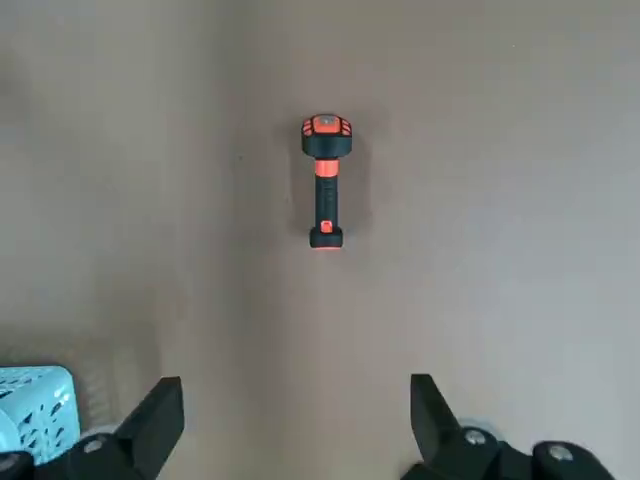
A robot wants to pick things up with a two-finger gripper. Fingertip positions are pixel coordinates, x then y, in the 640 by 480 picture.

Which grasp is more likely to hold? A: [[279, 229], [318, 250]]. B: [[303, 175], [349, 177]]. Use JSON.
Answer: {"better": "B", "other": "slips"}

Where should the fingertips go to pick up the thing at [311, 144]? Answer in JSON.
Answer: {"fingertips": [[308, 182], [343, 181]]}

